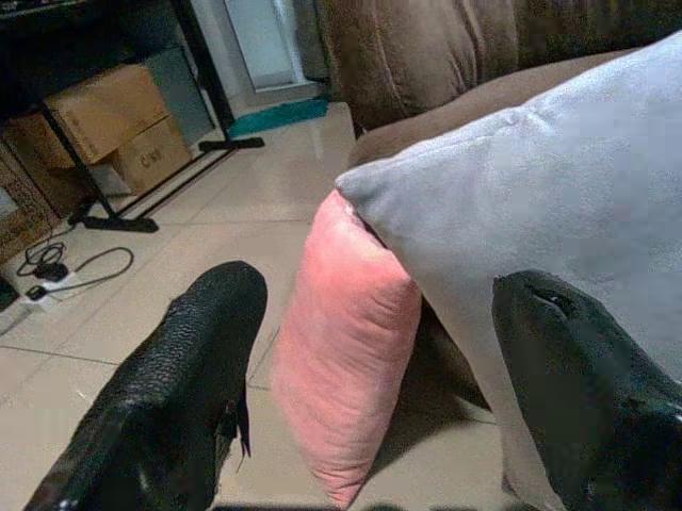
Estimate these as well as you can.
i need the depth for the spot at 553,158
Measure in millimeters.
205 mm.
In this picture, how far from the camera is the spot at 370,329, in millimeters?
507 mm.
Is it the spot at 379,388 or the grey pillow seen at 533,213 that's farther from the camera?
The spot at 379,388.
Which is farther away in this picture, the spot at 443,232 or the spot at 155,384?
The spot at 443,232.
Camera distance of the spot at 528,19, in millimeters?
713 mm.
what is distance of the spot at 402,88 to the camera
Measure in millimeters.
641 mm.
